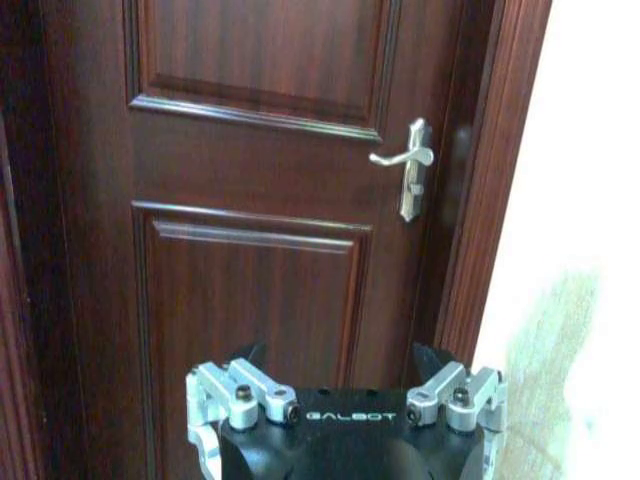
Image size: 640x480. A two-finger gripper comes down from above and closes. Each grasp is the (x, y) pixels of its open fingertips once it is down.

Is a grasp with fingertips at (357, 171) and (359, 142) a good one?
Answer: No

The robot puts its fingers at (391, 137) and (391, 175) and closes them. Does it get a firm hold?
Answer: Yes

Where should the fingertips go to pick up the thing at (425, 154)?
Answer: [[395, 168], [396, 143]]

